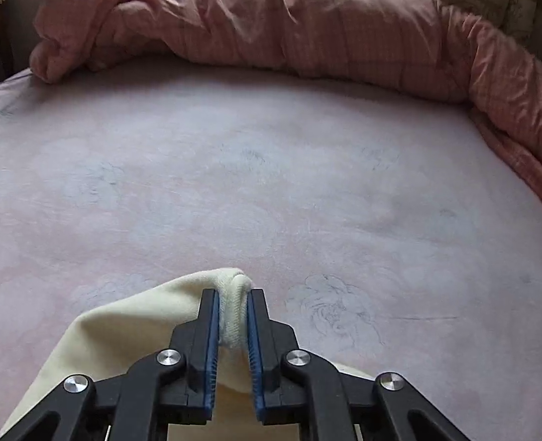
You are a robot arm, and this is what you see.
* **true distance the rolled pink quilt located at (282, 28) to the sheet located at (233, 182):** 32.8 cm
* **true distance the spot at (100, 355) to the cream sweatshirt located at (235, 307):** 9.1 cm
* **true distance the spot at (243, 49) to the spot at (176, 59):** 16.0 cm
